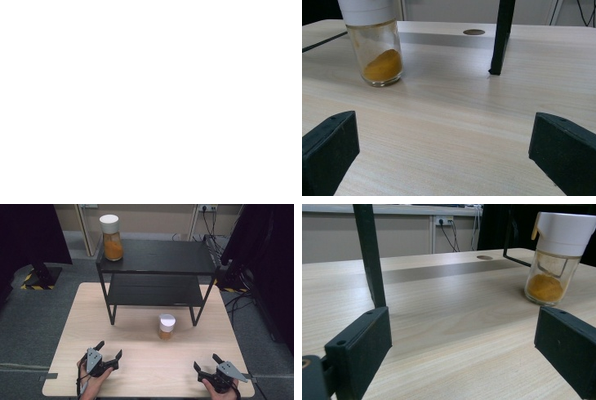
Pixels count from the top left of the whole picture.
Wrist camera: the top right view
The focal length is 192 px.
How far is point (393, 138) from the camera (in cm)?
19.5
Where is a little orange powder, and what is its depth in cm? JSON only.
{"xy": [384, 67], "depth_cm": 26.9}
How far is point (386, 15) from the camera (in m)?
0.238
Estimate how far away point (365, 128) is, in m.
0.209
